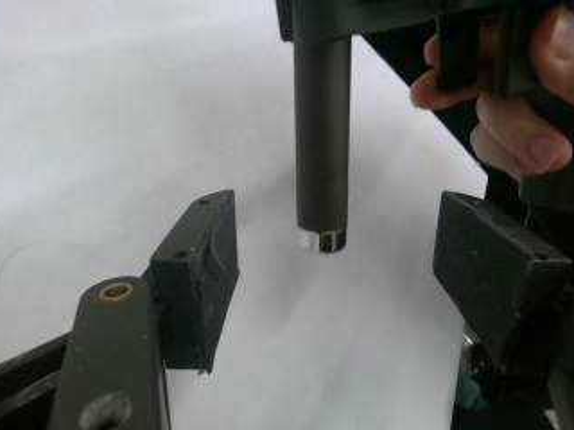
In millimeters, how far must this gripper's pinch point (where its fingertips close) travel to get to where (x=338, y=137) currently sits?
32

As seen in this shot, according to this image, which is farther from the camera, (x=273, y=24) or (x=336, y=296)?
(x=273, y=24)

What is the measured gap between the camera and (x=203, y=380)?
0.143 meters

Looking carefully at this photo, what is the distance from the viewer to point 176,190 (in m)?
0.177

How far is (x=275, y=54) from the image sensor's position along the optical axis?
0.281 meters

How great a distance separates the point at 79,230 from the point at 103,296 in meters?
0.089

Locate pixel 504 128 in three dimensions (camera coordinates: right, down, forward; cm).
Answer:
(9.3, -3.7, 16.3)

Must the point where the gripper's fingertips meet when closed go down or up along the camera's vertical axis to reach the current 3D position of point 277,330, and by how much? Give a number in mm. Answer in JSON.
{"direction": "down", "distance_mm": 49}

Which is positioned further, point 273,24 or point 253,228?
point 273,24

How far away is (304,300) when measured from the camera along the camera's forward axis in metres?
0.189

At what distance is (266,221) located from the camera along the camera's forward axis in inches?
7.85

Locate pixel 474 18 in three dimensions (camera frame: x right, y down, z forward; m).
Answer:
(0.079, -0.083, 0.160)

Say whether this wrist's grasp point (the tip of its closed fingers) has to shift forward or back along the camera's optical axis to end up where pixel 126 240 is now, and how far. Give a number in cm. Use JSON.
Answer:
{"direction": "forward", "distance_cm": 4.1}

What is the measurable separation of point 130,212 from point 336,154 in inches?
3.43

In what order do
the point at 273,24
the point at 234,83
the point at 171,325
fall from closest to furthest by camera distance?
the point at 171,325, the point at 234,83, the point at 273,24

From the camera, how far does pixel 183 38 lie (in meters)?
0.232

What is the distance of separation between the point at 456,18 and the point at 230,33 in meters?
0.155

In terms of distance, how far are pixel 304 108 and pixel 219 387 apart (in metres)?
0.105

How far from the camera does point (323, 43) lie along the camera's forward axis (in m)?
0.114

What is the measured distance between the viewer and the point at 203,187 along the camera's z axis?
7.33 inches

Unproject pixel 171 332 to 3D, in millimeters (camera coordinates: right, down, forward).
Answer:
(-22, 23, 75)

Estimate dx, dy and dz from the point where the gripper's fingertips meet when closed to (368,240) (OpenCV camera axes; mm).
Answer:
(38, 14, 130)

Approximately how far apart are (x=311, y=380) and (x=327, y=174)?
0.310ft

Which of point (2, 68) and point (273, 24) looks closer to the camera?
point (2, 68)

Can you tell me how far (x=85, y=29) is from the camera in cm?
19.2

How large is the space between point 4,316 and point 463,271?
0.433 feet

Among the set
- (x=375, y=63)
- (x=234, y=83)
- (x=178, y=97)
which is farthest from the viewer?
(x=375, y=63)
